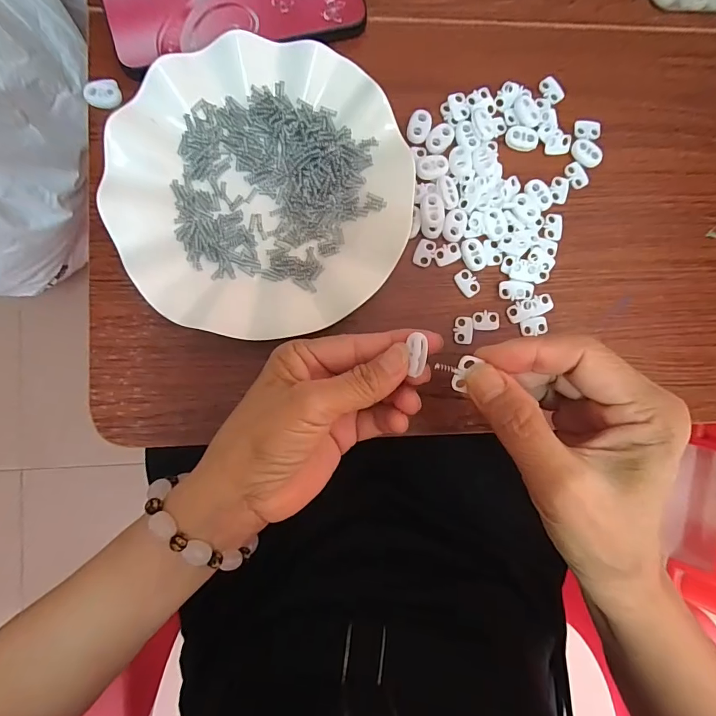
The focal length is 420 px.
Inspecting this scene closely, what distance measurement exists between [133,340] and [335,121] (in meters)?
0.19

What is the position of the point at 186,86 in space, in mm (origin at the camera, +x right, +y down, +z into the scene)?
(-108, -170, 262)

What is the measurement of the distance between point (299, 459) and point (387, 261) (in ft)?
0.45

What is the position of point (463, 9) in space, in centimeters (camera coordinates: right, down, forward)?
(7.6, -24.9, 29.8)

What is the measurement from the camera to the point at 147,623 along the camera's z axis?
232 millimetres

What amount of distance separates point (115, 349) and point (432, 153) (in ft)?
0.82

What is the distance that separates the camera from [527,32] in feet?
0.97

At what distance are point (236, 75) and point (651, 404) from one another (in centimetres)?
29.8

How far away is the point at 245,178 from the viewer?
27.5cm

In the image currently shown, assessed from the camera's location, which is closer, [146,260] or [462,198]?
[146,260]

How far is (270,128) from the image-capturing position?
273 millimetres

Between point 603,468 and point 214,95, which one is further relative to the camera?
point 214,95

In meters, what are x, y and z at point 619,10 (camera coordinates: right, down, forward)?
(0.190, -0.252, 0.303)

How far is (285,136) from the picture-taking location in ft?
0.90

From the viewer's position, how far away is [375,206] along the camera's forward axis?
27.3 cm

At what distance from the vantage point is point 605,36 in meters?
0.30

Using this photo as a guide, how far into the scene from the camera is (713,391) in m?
0.30

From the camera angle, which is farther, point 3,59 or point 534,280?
point 3,59

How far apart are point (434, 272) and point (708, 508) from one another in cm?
91.0

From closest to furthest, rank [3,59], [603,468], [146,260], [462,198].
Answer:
[603,468] < [146,260] < [462,198] < [3,59]

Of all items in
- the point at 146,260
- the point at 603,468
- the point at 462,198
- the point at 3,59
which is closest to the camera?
the point at 603,468

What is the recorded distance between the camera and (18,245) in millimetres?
535

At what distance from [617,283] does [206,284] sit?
0.28 metres
